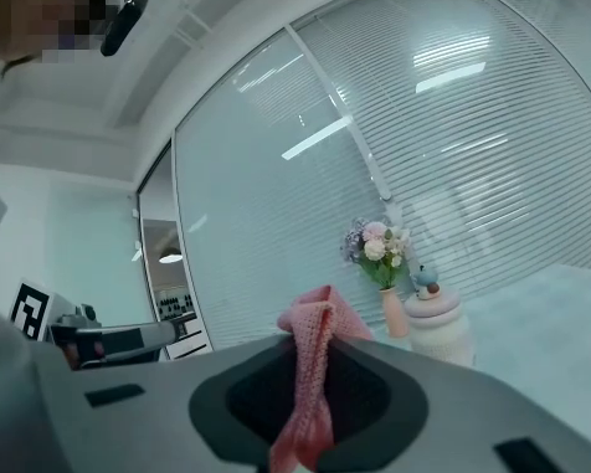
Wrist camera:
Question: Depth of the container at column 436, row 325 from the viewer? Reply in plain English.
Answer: It's 0.149 metres away.

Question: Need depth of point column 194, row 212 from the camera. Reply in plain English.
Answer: It's 1.039 metres away.

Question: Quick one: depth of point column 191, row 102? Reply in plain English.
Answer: 1.154 metres, roughly.

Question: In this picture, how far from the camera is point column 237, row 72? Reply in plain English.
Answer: Estimated at 0.938 metres.

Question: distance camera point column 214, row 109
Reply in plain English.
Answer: Somewhere near 1.011 metres.

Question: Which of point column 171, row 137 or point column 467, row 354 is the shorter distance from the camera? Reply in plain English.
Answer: Point column 467, row 354, I think.

